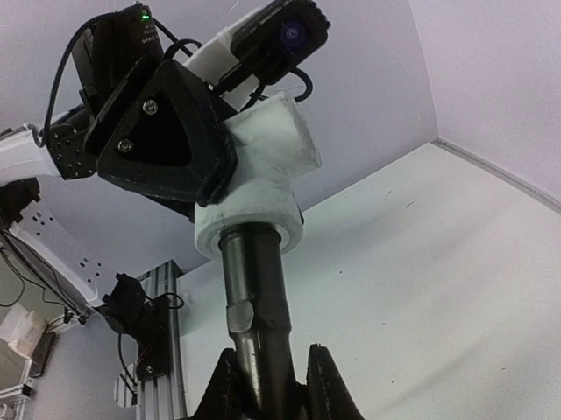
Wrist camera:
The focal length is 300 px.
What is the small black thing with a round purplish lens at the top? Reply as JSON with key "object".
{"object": "camera"}
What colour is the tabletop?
White
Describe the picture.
A gripper's black fingers are around a dark metallic tube below a white rounded part, with another robot arm carrying a camera behind it and a pale work surface and walls in the background.
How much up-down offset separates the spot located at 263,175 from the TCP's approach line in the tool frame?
That's 5 cm up, gripper frame.
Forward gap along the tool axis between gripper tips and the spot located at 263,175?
Approximately 3 cm.
